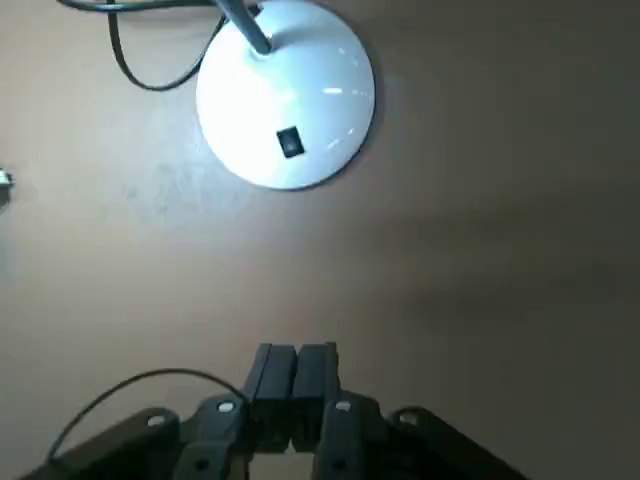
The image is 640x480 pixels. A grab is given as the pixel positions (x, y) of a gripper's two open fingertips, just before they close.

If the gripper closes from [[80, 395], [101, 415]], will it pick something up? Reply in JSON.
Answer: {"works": true}

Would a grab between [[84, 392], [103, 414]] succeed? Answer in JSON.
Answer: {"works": true}

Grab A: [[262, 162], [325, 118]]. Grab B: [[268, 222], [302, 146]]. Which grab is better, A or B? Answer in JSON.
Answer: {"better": "A", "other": "finger_hits_object"}

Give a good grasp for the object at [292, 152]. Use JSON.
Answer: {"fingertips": [[272, 151], [317, 135]]}

